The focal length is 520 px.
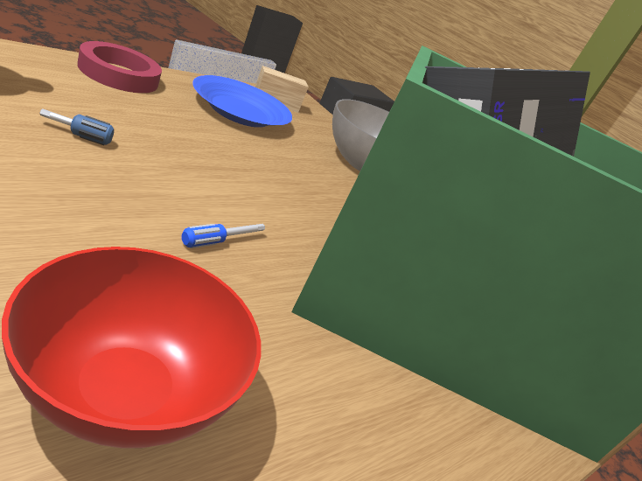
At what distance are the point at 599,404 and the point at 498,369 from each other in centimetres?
8.6

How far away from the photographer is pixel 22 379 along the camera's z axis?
24.9 centimetres

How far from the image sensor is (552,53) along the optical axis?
2575 millimetres

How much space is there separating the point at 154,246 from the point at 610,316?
376mm

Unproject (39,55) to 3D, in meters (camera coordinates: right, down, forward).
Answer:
(-0.370, -0.243, 0.686)

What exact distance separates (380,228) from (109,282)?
20.1 cm

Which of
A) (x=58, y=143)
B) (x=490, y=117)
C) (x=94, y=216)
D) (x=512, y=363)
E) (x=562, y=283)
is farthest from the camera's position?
(x=58, y=143)

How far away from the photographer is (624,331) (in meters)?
0.398

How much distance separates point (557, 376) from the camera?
42.9 cm

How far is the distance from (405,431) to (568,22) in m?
2.667

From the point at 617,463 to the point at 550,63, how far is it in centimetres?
185.0

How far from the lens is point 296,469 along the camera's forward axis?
1.096ft

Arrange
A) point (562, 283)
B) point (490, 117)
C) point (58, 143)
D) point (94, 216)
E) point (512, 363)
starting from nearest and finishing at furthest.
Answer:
point (490, 117) < point (562, 283) < point (512, 363) < point (94, 216) < point (58, 143)

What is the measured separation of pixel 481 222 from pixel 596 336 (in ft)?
0.430

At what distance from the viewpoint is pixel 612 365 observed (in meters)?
0.413

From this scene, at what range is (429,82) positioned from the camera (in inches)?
16.56

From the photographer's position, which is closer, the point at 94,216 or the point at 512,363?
the point at 512,363

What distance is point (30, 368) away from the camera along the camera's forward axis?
0.293 m

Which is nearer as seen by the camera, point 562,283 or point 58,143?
point 562,283

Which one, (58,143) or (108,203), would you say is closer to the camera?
(108,203)

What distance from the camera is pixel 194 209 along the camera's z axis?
534 millimetres

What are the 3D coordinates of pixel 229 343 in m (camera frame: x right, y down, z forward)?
(-0.063, 0.070, 0.356)

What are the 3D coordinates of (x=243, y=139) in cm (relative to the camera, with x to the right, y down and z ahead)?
(-10.8, -14.0, 72.5)
